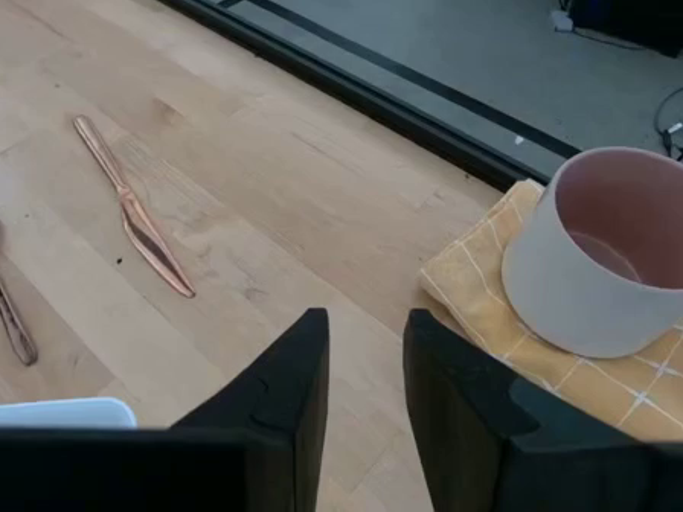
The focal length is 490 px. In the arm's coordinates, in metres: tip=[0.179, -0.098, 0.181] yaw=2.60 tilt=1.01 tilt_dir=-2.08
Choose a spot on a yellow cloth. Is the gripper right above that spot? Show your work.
Yellow cloth: pixel (485, 293)
Where the gripper would land: (356, 493)
Gap right in the picture ≈ 0.086 m
Gap up in the picture ≈ 0.110 m
Picture right, in the arm's axes = (cos(yaw), sin(yaw)) = (cos(2.60), sin(2.60)) = (-0.857, 0.516)
Picture up, in the arm's axes = (-sin(yaw), cos(yaw)) = (-0.516, -0.857)
Move = gap right × picture right + gap up × picture up = 0.086 × (-0.857, 0.516) + 0.110 × (-0.516, -0.857) = (-0.130, -0.050) m
Target = tip + move = (0.179, -0.098) + (-0.130, -0.050) = (0.049, -0.148) m
Distance to move = √((-0.130)² + (-0.050)²) = 0.139 m
Lined up (within 0.02 m)? 0.139 ≥ 0.02, so no
